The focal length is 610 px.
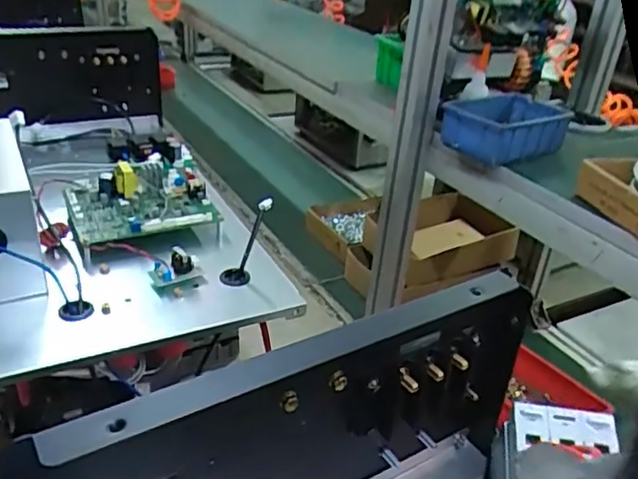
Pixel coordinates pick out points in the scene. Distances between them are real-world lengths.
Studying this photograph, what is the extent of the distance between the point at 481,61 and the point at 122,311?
0.58m

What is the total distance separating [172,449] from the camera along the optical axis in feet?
0.92

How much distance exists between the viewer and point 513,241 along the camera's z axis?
46.87 inches

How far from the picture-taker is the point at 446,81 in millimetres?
841

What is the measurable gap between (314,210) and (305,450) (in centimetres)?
111.4

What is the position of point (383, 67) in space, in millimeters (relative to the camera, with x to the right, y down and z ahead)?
(114, -303, 1076)

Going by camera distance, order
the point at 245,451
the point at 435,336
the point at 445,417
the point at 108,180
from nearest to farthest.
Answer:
1. the point at 245,451
2. the point at 435,336
3. the point at 445,417
4. the point at 108,180

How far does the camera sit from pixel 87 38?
0.87 metres

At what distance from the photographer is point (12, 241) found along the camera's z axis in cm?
53.6

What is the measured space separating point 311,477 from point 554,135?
0.60 meters

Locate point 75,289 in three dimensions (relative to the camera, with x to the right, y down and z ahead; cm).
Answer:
(-24.5, 5.0, 61.2)

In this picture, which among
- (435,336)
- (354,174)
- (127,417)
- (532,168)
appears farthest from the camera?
(354,174)

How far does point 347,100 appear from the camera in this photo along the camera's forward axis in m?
1.10

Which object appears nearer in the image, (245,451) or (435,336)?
(245,451)

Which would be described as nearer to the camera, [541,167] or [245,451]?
[245,451]

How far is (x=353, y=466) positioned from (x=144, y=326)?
0.30 m

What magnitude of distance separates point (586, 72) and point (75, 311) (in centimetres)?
83.5

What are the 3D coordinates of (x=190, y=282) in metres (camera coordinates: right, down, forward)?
(-0.128, 0.042, 0.605)

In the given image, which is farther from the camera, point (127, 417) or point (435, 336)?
point (435, 336)

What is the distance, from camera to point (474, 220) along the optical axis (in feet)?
4.41

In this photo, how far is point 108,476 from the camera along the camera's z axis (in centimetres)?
26.6

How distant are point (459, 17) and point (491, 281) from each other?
0.57 meters

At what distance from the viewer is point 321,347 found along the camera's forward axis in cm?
29.3
